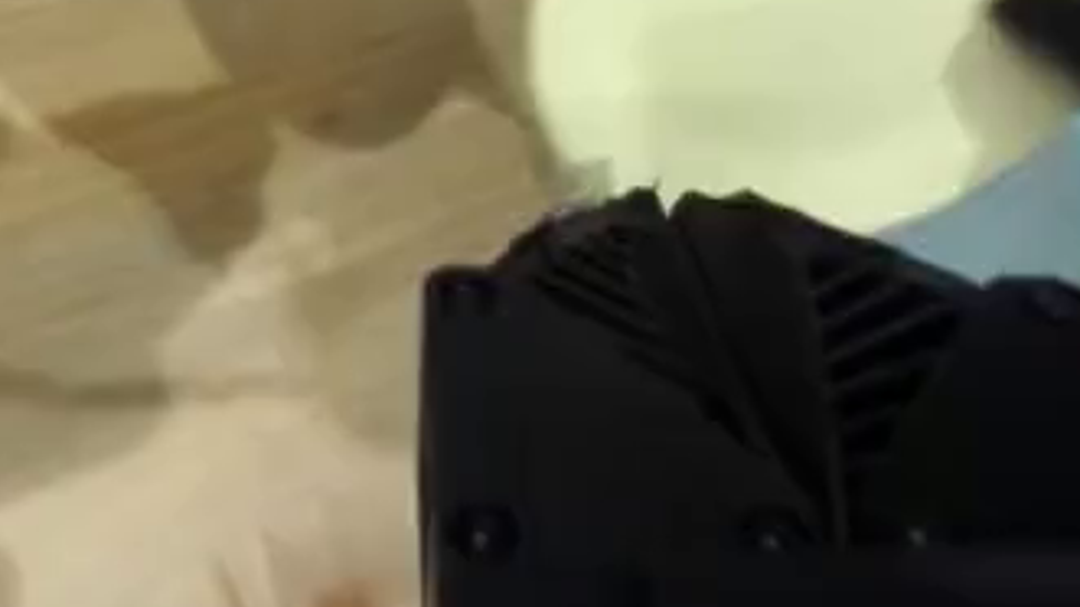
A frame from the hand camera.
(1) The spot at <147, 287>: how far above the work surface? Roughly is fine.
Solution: About 0.00 m
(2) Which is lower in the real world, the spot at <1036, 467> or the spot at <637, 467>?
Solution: The spot at <637, 467>
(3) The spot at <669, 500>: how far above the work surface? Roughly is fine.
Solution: About 0.18 m
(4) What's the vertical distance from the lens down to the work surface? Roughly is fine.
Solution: About 0.23 m
